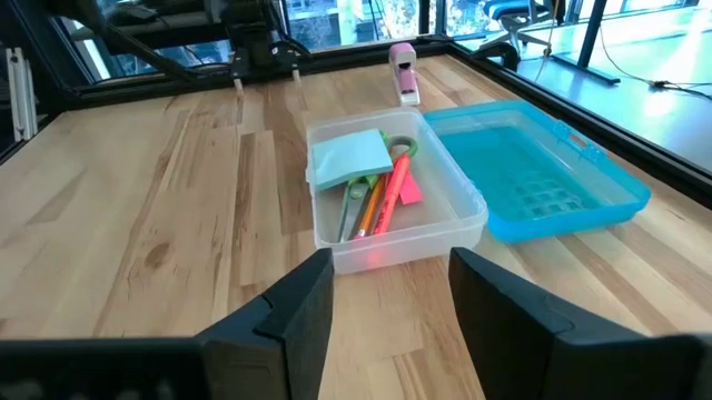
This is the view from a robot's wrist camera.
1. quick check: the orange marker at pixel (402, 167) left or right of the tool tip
Right, I think.
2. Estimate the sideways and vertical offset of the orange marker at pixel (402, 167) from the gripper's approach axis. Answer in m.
It's 0.028 m to the right and 0.039 m down in the gripper's frame.
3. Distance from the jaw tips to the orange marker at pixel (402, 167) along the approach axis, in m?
Close to 0.255 m.
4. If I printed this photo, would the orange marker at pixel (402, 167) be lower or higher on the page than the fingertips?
In the photo, the orange marker at pixel (402, 167) appears higher than the fingertips.
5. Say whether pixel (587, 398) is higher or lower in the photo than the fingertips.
Pixel (587, 398) is lower in the photo.
